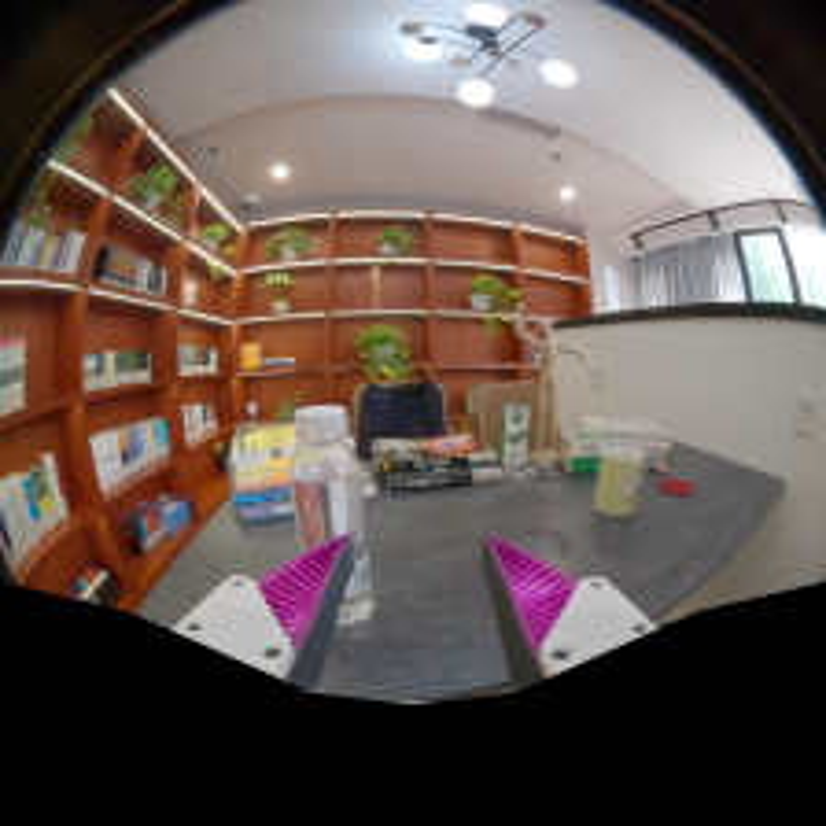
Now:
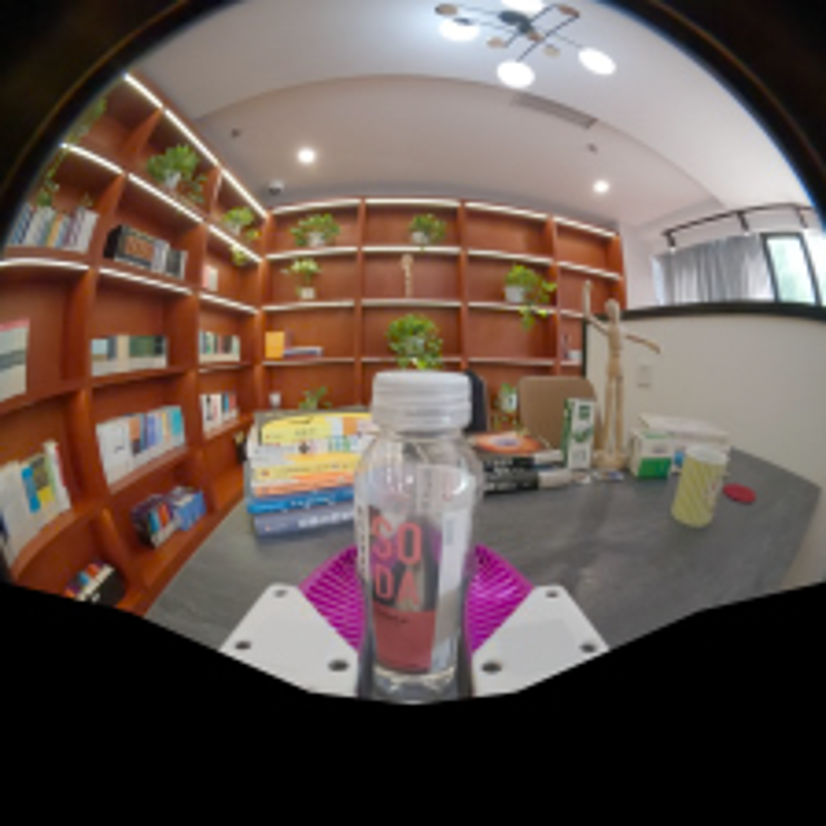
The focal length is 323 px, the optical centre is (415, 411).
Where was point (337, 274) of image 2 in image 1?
[309, 286]
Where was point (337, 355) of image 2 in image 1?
[309, 366]
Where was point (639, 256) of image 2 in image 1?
[606, 260]
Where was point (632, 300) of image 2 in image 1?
[598, 303]
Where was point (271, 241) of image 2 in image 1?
[245, 255]
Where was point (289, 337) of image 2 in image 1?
[264, 349]
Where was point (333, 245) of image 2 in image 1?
[305, 258]
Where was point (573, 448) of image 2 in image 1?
[508, 448]
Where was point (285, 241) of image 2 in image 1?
[259, 255]
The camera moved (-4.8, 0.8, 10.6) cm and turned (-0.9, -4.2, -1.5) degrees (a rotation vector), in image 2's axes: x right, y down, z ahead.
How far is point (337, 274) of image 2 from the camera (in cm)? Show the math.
In image 1: (309, 286)
Lens distortion: too large to triangulate
Depth by eye ~ 243.4 cm
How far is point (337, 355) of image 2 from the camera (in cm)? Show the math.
In image 1: (309, 366)
Lens distortion: small
With the camera's turn undone = (309, 366) rotated by (0.9, 4.2, 1.5) degrees = (336, 359)
Disparity in y = 359 - 355 = 4 px, too small to triangulate
Depth by eye ~ 257.4 cm
